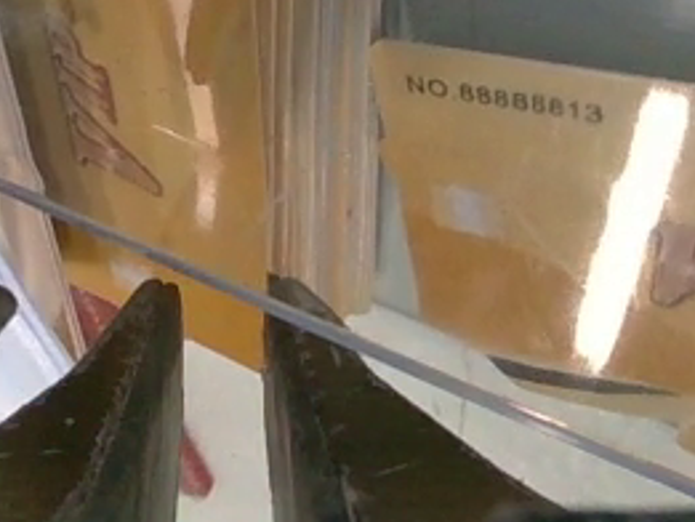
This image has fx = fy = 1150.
(1) Tell me the distance from the viewpoint to point (464, 137). Measure in mm.
Solution: 148 millimeters
(2) i need the depth for point (158, 382)
Measure in mm.
Solution: 108 millimeters
(3) Which of the two, point (579, 331) or point (235, 494), is further from the camera?
Solution: Point (235, 494)
(4) 60 millimeters: is point (552, 187) farther than that from the camera?
Solution: Yes
